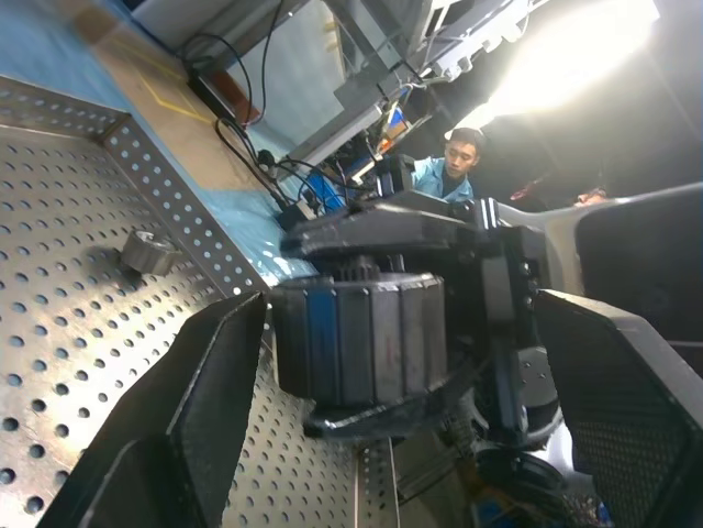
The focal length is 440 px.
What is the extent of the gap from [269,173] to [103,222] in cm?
67.0

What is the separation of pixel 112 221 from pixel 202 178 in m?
0.277

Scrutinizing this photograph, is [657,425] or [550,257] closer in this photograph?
[657,425]

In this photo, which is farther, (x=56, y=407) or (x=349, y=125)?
(x=349, y=125)

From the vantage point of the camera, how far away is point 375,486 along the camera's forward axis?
0.375 meters

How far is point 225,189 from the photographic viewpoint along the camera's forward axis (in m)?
0.644

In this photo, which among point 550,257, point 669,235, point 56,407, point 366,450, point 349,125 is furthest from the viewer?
point 349,125

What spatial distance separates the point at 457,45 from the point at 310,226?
1021 millimetres

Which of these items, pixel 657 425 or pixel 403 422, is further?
pixel 403 422

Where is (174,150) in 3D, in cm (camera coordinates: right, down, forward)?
(-22.7, -15.1, 55.8)

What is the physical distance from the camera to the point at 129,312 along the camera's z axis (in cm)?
26.9

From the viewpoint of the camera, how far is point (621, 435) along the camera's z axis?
0.070 m

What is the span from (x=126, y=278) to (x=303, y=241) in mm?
247

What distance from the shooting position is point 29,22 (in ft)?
1.383

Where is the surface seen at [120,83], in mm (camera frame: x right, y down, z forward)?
(-287, -231, 538)

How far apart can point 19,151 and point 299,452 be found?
28.8 centimetres

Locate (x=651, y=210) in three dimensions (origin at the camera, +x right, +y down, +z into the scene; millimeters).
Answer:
(87, -16, 120)

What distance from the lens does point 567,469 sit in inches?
12.78

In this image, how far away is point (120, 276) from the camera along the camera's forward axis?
0.285m

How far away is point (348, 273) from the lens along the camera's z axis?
9.4 centimetres

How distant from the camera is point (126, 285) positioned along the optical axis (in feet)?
0.935

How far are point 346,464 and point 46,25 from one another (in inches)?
21.36

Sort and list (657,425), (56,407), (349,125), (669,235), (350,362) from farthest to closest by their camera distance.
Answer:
(349,125) → (56,407) → (669,235) → (350,362) → (657,425)
